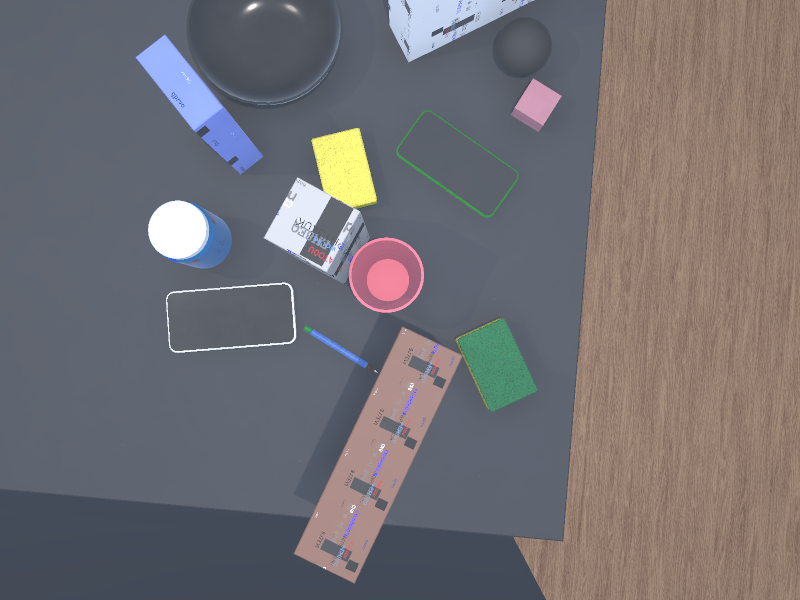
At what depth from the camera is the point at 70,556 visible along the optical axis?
35.93 inches

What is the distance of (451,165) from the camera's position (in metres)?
0.82

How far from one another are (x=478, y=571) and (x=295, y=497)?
13.69 inches

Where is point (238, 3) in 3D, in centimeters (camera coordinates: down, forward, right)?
(-37.0, 82.3, -20.1)

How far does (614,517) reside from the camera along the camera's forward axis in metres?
1.50

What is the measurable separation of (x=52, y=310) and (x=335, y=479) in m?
0.49

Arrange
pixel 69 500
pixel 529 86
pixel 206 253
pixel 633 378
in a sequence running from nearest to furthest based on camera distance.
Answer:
1. pixel 206 253
2. pixel 529 86
3. pixel 69 500
4. pixel 633 378

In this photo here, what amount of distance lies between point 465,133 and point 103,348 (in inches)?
20.73

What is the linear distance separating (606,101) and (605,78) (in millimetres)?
54

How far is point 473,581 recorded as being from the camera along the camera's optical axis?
0.95 metres

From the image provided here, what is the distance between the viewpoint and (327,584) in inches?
35.28

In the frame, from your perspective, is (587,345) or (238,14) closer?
(238,14)

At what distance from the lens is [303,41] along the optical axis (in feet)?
2.73

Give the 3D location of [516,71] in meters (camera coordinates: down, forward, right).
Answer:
(-0.275, 0.796, 0.140)

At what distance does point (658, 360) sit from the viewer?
151.2cm

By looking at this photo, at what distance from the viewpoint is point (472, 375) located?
804 millimetres

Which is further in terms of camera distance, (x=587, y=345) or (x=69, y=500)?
(x=587, y=345)
